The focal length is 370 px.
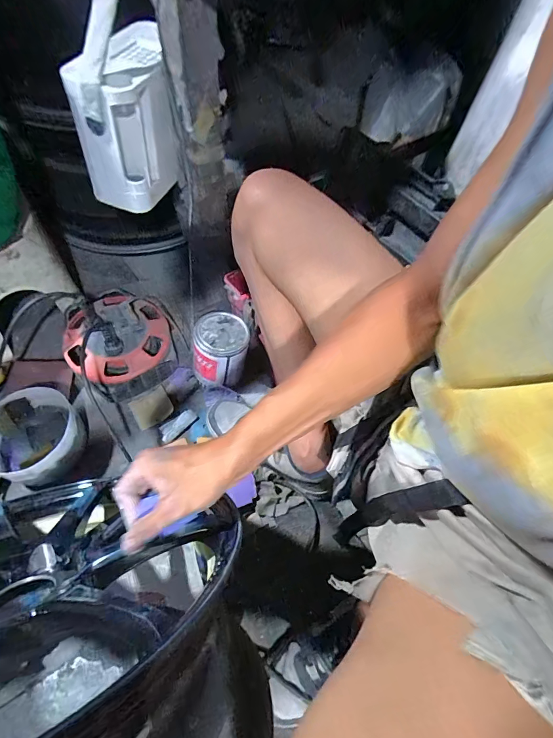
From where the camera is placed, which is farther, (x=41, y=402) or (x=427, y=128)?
(x=427, y=128)

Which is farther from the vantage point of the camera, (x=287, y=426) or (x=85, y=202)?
(x=85, y=202)

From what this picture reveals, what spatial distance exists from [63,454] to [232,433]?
0.38 meters

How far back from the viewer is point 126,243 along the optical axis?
2.966ft

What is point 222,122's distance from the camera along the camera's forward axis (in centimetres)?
56.7

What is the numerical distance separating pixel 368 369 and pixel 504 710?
252mm

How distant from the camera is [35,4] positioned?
0.57 meters

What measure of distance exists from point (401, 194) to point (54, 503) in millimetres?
693

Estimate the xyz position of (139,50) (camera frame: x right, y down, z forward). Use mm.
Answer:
(-183, -401, 516)

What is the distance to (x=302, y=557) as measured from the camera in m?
0.59

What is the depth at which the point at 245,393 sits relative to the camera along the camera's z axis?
30.59 inches

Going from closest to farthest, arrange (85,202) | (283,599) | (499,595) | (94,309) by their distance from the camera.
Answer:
(499,595)
(283,599)
(94,309)
(85,202)

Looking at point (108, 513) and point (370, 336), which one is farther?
point (108, 513)

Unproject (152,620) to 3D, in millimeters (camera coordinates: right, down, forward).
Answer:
(-82, 165, 218)

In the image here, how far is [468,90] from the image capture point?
1.06 metres

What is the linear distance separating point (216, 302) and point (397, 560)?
1.941 ft

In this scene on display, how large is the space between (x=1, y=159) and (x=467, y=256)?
33.39 inches

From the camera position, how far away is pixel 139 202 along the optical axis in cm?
57.2

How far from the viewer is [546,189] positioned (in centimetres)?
22.8

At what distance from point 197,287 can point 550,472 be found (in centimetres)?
66.2

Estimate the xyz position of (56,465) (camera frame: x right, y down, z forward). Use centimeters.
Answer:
(-36.4, 16.4, 56.6)

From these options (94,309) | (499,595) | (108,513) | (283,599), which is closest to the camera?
(499,595)

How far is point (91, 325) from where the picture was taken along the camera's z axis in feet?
2.26
